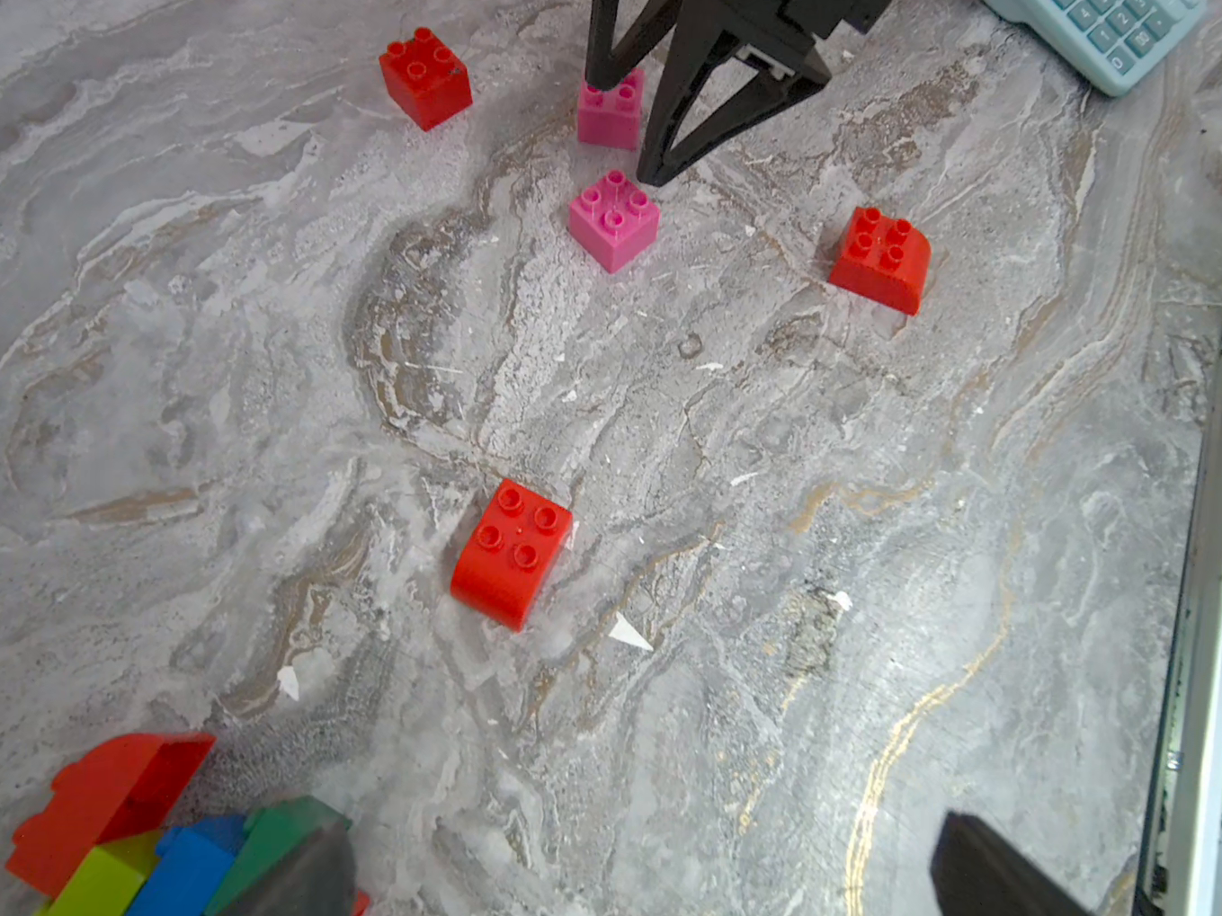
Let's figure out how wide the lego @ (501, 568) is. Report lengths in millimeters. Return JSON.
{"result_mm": 31}

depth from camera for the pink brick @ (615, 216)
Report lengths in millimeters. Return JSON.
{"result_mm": 282}

